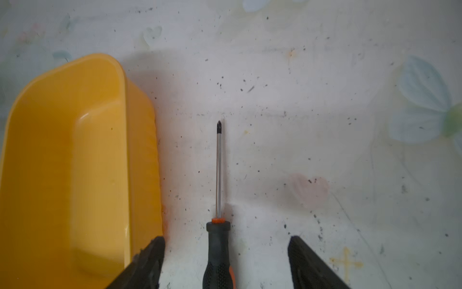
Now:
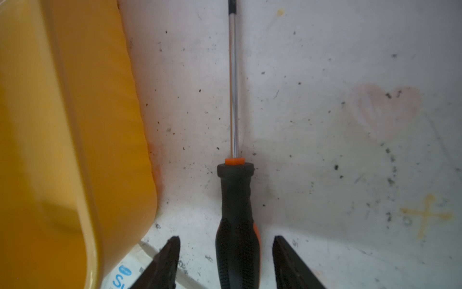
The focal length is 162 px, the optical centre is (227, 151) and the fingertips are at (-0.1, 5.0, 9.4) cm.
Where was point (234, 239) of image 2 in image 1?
[215, 278]
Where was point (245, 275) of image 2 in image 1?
out of view
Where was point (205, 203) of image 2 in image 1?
[197, 252]
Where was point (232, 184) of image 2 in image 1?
[215, 236]
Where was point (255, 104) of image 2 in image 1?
[232, 182]
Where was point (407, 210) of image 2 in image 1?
[334, 259]
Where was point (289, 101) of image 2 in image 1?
[253, 181]
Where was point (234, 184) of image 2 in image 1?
[216, 236]
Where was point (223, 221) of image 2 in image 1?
[208, 265]
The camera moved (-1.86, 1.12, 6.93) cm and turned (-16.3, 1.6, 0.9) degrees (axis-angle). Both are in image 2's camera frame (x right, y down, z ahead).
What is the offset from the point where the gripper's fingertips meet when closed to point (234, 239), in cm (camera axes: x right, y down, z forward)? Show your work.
Match in image 1: (215, 278)
Lens distortion: small, but non-square pixels can throw off triangulation
Depth by eye ≈ 9.8 cm
Right of the camera ≈ 0.5 cm
Down from the camera ≈ 5.0 cm
From the fingertips = (right, down, depth) - fingertips = (0.5, 5.0, 9.8) - (-0.1, 5.0, 9.4) = (0.6, 0.0, 0.4) cm
Between the fingers? yes
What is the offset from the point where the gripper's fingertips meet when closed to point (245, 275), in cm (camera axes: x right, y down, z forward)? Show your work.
Match in image 1: out of view, so can't triangulate
Depth by eye ≈ 9.5 cm
Right of the camera ≈ 1.1 cm
Down from the camera ≈ 6.9 cm
From the fingertips = (right, down, depth) - fingertips = (1.1, 6.9, 9.5) - (-0.1, 5.0, 9.4) = (1.2, 1.9, 0.1) cm
Between the fingers? maybe
